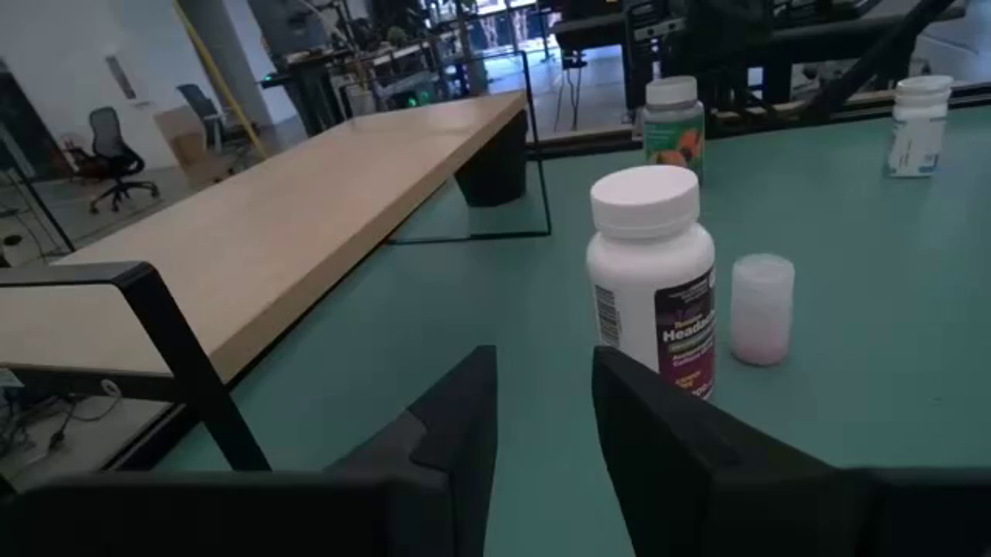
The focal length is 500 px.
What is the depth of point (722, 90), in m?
0.66
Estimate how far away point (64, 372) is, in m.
0.16
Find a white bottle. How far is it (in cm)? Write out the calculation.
Location: (652, 249)
Edge pixels: (592, 281), (713, 281)
Size in pixels = 713 - 592 = 121 px
Actual size ≈ 5.6 cm
Depth = focal length * actual size / size in pixels = 500 * 5.6 / 121 = 23.1 cm
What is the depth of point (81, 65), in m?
4.20
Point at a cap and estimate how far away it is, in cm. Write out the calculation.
Location: (644, 198)
Edge pixels: (592, 201), (699, 201)
Size in pixels = 699 - 592 = 107 px
Actual size ≈ 4.8 cm
Depth = focal length * actual size / size in pixels = 500 * 4.8 / 107 = 22.4 cm
